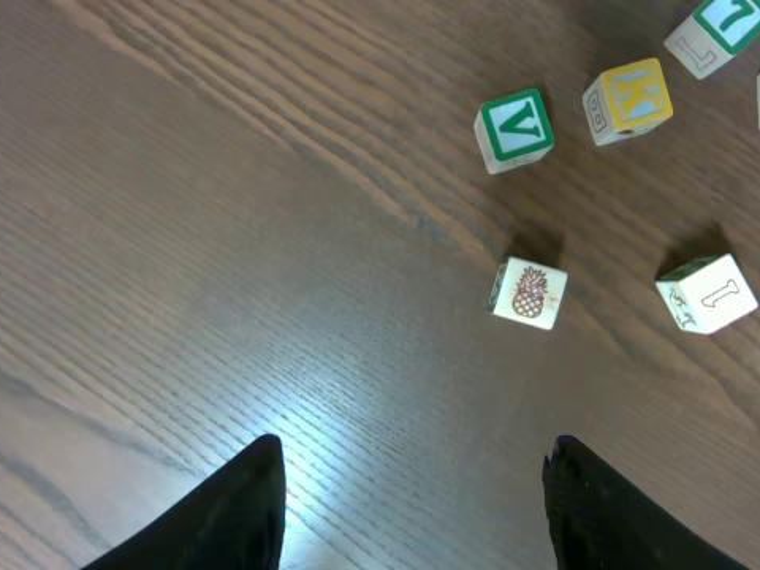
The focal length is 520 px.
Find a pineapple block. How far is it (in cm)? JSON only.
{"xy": [528, 292], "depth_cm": 25.2}
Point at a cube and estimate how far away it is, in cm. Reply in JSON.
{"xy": [703, 290], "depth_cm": 25.0}
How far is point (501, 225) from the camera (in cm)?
28.2
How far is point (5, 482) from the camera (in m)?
0.290
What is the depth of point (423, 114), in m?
0.283
